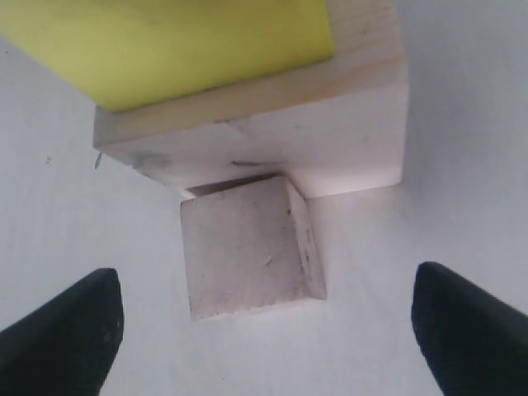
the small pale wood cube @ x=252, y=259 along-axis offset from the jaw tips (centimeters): 1.3
